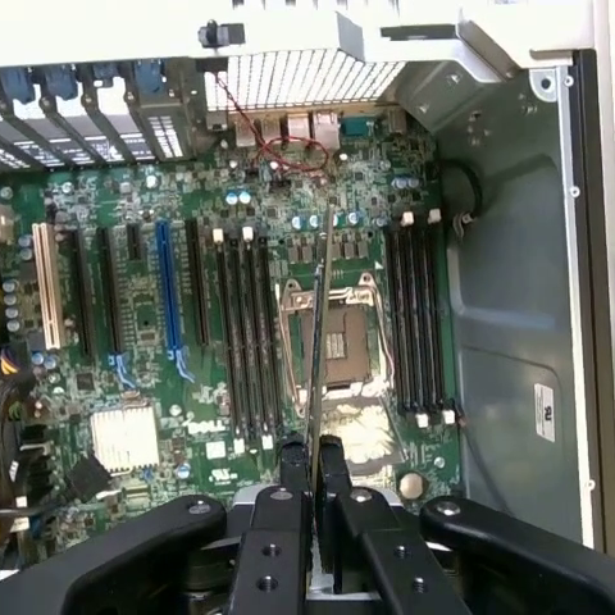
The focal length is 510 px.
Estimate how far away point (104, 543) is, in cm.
8.8
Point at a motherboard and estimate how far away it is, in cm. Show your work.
Location: (160, 294)
Endpoints: (12, 357), (447, 304)
Size in pixels = sqrt((447 - 12)^2 + (357 - 304)^2) = 438 px
Real size ≈ 31.3 cm
Distance = focal length * real size / size in pixels = 510 * 31.3 / 438 = 36.4 cm
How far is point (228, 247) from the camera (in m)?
0.362
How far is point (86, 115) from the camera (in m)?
0.258
